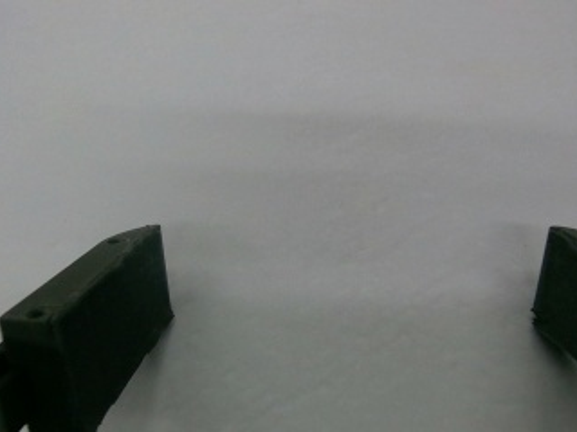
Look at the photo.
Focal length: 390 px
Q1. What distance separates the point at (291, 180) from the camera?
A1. The camera's distance to the point at (291, 180) comes out to 5 inches.

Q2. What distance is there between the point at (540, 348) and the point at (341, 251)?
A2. The distance separating the point at (540, 348) and the point at (341, 251) is roughly 2 inches.

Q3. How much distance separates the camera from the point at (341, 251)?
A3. In this image, the depth of the point at (341, 251) is roughly 4 inches.

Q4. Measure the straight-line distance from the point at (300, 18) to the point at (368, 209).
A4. The segment joining the point at (300, 18) and the point at (368, 209) has a length of 3 inches.

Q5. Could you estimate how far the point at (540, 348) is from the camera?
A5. The point at (540, 348) lies at roughly 3 inches from the camera.

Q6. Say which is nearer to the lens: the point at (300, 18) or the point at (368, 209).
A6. Between the point at (368, 209) and the point at (300, 18), the nearer to the camera turns out to be the point at (368, 209).

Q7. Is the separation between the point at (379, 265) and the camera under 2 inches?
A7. No.

